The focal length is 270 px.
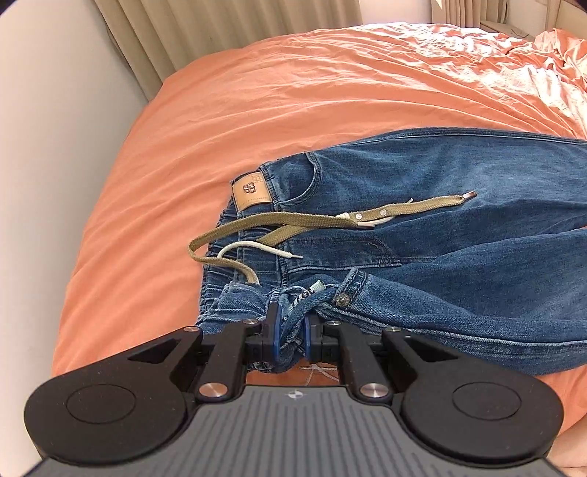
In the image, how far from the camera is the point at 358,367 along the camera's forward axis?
0.231 ft

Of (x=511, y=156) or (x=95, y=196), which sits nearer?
(x=511, y=156)

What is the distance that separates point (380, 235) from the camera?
0.30 meters

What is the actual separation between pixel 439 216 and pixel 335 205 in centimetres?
13.0

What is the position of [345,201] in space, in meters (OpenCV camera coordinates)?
(0.065, -0.055, 0.340)

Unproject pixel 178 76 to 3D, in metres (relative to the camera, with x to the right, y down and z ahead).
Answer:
(-0.401, -0.586, 0.758)

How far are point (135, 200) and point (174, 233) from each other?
145mm

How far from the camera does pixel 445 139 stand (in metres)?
0.38

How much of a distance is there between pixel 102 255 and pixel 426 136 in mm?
573

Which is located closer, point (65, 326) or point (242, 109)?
point (65, 326)

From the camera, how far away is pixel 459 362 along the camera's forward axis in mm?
64

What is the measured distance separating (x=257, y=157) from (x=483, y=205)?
1.119 ft

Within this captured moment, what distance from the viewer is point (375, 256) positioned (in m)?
0.30

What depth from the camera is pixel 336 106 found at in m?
0.45

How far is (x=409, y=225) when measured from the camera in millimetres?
292

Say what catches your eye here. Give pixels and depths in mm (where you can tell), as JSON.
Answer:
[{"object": "white wall", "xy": [48, 146]}, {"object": "orange bedsheet", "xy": [256, 109], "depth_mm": 502}, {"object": "olive belt", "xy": [330, 218], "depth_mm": 316}, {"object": "white drawstring", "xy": [272, 249], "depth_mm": 304}]

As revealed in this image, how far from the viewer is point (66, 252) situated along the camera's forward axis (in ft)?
2.40
